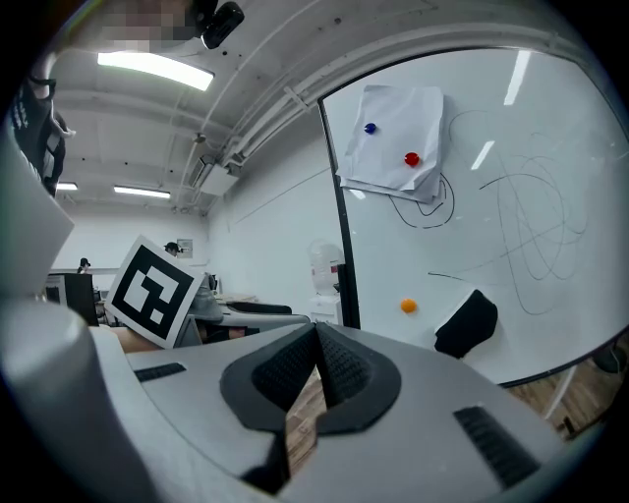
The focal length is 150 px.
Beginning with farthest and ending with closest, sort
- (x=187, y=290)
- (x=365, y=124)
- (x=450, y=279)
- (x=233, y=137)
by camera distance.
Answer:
(x=233, y=137)
(x=365, y=124)
(x=450, y=279)
(x=187, y=290)

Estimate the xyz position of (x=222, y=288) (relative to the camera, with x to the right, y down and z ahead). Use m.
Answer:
(-2.310, 0.954, 3.269)

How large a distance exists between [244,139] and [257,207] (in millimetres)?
1068

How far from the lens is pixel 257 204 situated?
2364 mm

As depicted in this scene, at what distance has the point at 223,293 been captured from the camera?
3219 millimetres

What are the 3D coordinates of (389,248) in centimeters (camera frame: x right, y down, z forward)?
(15.2, -0.4, 28.6)

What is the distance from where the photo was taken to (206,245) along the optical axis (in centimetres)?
406.6

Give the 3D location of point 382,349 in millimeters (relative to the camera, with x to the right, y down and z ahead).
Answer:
(35, 52, 65)

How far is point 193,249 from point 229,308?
514.5cm

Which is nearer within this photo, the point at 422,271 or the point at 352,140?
the point at 422,271

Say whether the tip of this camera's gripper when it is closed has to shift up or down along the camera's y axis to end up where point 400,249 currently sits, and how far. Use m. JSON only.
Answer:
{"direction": "up", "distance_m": 0.055}

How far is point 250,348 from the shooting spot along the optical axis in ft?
0.216

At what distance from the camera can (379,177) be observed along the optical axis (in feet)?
0.956

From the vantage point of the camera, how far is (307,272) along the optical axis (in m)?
1.670

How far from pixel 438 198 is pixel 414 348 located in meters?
0.289

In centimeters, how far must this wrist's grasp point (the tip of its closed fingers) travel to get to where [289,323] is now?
5.9

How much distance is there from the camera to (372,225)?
0.307 m

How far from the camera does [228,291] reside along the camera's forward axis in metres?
3.024

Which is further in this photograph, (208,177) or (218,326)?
(208,177)

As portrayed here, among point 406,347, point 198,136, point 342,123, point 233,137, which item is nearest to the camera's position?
point 406,347

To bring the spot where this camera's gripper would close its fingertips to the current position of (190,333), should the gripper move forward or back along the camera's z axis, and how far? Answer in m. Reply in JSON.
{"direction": "back", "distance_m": 0.024}

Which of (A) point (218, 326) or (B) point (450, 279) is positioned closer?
(A) point (218, 326)

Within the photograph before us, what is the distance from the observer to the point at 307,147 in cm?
174.4

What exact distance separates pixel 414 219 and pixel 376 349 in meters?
0.274

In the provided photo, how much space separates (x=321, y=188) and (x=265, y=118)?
1091 mm

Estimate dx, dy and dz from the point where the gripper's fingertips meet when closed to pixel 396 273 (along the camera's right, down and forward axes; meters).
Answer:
(0.171, -0.005, 0.170)

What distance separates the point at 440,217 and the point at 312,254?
1153 millimetres
